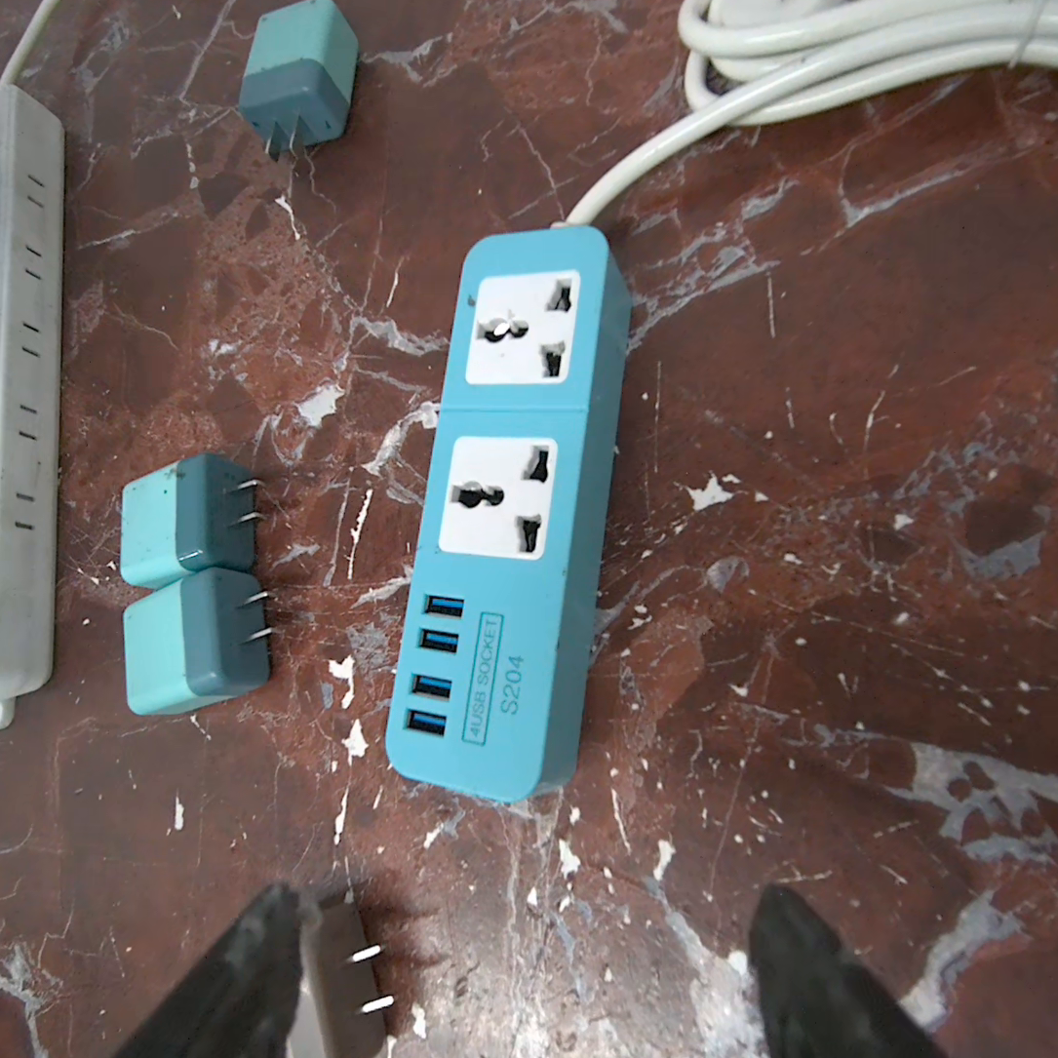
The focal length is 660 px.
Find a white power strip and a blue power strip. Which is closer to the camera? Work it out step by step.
White power strip: at (12, 404), depth ≈ 30.5 cm
Blue power strip: at (516, 518), depth ≈ 19.2 cm
Comparison: 19.2 < 30.5
Answer: blue power strip
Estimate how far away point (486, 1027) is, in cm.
19.7
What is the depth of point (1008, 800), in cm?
16.2
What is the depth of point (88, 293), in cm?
33.9
